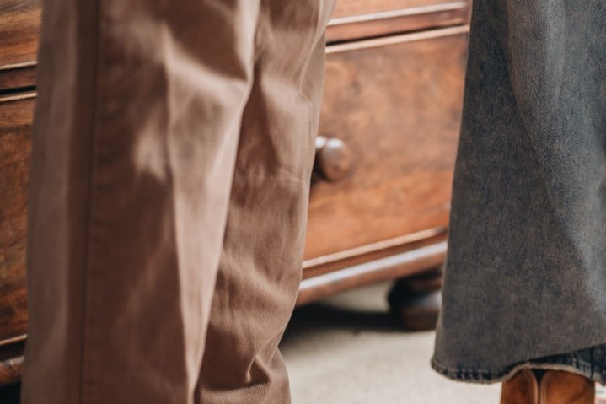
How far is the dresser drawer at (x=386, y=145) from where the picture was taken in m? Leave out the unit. 2.02
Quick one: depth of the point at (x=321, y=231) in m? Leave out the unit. 1.98
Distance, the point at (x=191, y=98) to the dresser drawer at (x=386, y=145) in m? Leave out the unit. 0.86
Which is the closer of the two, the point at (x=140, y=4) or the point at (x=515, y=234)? point at (x=140, y=4)
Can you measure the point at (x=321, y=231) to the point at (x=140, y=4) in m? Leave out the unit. 0.83
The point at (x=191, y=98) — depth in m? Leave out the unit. 1.18
